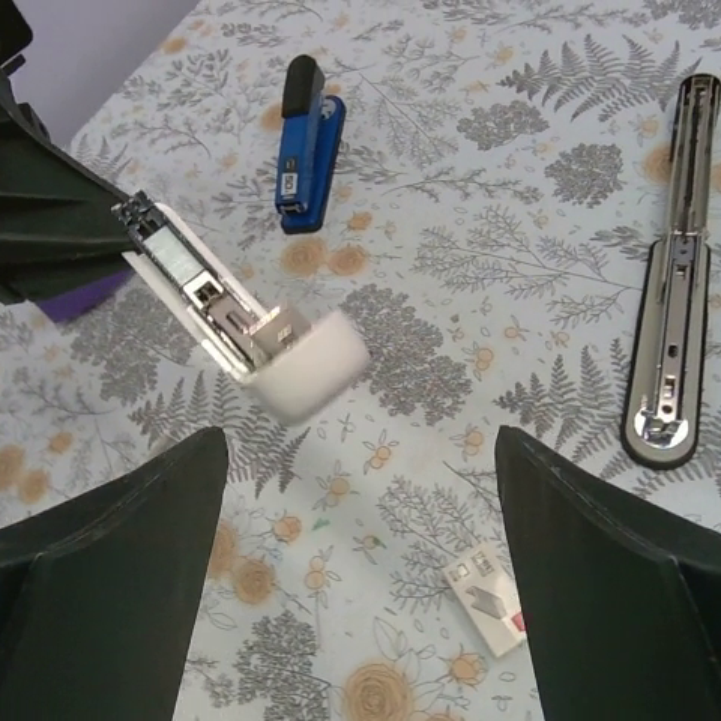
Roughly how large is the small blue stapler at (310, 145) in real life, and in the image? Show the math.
True size ~ 14.7 cm
Edges: (304, 231), (317, 65)
Size in the image = sqrt((317 - 304)**2 + (231 - 65)**2) = 167 px
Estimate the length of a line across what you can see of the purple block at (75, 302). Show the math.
True size ~ 6.9 cm
Edges: (45, 314), (121, 286)
Size in the image = sqrt((121 - 45)**2 + (314 - 286)**2) = 81 px
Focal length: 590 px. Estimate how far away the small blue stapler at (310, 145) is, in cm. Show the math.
Depth = focal length * true size / size in the image = 590 * 14.7 / 167 = 51.9 cm
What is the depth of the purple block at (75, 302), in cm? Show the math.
Depth = focal length * true size / size in the image = 590 * 6.9 / 81 = 50.3 cm
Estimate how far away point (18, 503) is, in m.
0.463
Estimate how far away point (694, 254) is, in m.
0.360
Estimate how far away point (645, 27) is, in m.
0.492
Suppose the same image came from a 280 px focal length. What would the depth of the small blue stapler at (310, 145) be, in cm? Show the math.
Depth = focal length * true size / size in the image = 280 * 14.7 / 167 = 24.6 cm
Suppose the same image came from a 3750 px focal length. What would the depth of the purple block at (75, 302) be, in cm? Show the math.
Depth = focal length * true size / size in the image = 3750 * 6.9 / 81 = 319.4 cm
